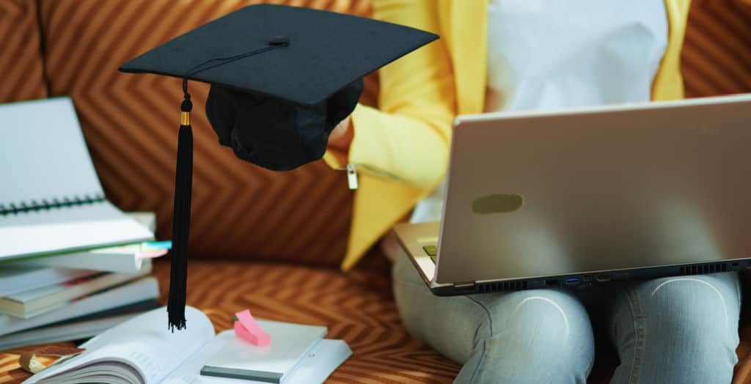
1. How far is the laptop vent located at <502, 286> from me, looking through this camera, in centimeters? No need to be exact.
roughly 119 centimeters
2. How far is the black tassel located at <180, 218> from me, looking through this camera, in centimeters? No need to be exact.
roughly 119 centimeters
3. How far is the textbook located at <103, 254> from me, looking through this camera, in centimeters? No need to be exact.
roughly 141 centimeters
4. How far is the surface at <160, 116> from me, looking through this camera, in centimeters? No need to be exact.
roughly 164 centimeters
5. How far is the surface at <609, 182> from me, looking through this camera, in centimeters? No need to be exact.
roughly 109 centimeters
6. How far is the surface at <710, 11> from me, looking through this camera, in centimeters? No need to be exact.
roughly 155 centimeters
